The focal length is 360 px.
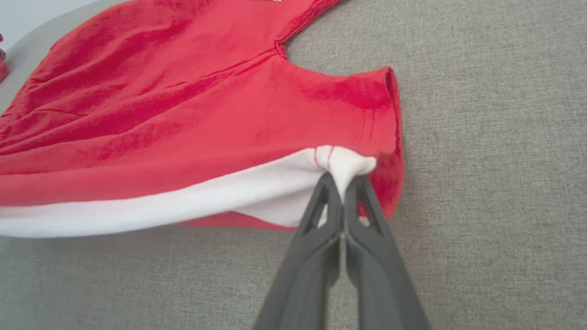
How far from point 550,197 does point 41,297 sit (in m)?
0.332

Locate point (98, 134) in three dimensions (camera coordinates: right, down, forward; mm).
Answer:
(-141, -22, 286)

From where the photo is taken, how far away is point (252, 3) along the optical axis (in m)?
0.311

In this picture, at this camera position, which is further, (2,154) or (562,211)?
(2,154)

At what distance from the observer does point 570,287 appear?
0.413 ft

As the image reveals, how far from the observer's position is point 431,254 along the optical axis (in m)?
0.160

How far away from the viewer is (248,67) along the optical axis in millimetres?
270

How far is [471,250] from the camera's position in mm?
152

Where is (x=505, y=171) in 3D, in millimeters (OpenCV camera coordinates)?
(105, 3, 160)

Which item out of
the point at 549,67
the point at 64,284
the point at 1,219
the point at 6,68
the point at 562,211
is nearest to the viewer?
the point at 562,211

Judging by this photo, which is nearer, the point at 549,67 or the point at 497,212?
the point at 497,212

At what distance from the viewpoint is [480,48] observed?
7.89 inches

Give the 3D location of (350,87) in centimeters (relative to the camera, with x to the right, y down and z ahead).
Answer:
(3.5, -4.8, 21.3)

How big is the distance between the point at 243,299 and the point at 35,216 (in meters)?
0.131

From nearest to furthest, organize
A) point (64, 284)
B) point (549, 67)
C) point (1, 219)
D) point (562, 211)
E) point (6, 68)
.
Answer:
1. point (562, 211)
2. point (549, 67)
3. point (1, 219)
4. point (64, 284)
5. point (6, 68)

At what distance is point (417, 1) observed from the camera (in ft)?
0.810

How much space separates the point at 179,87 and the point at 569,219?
0.261 m

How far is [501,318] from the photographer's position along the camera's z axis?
13.4 cm

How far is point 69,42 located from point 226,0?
0.139 metres

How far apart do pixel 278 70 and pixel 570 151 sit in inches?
7.33

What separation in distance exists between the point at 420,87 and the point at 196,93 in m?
0.164

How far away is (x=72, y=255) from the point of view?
27.6 cm
